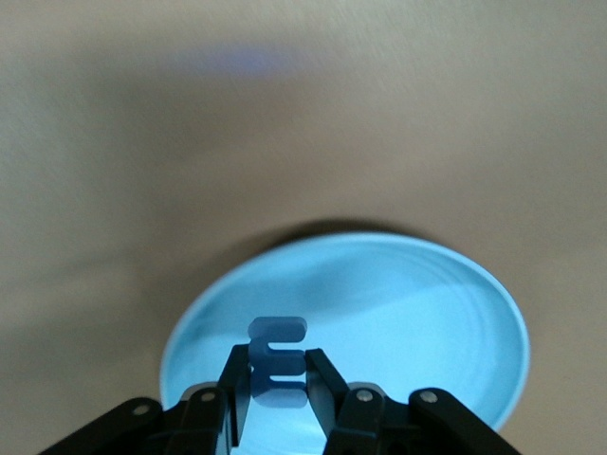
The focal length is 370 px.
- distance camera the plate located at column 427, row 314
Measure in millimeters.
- 204mm
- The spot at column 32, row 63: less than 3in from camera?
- No
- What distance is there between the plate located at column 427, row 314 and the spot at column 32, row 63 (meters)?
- 0.217m
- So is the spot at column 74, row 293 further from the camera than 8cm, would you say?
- Yes
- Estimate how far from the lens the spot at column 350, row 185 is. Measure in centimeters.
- 17.3cm
